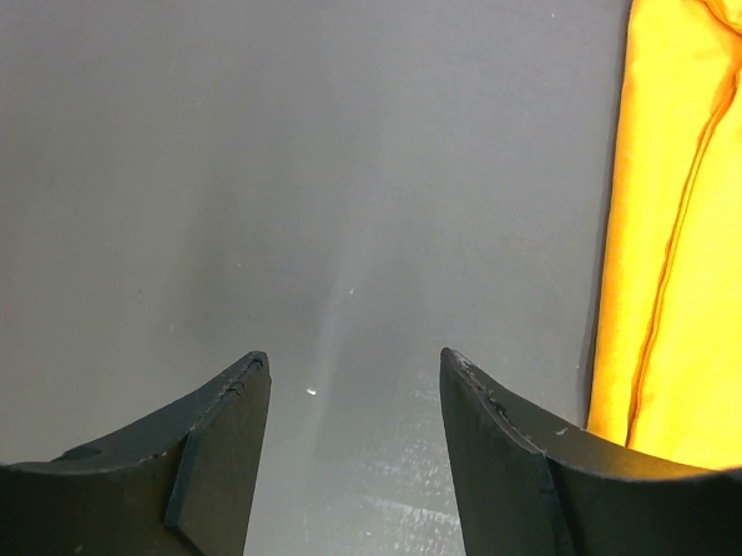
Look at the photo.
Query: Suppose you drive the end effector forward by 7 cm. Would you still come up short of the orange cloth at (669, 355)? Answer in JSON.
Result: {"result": false}
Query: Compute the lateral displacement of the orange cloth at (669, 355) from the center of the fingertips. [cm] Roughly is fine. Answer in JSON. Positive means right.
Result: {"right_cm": 16}
